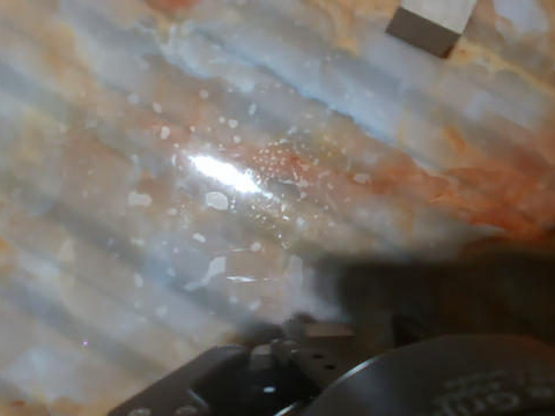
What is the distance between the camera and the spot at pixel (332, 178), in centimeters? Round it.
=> 26 centimeters
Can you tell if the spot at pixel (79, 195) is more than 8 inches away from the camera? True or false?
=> true
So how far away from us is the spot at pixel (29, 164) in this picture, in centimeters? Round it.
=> 26 centimeters
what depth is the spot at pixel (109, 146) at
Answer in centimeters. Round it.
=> 26 centimeters
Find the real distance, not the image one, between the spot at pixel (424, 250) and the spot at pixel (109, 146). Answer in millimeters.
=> 165 millimeters
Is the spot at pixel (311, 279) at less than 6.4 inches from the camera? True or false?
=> false
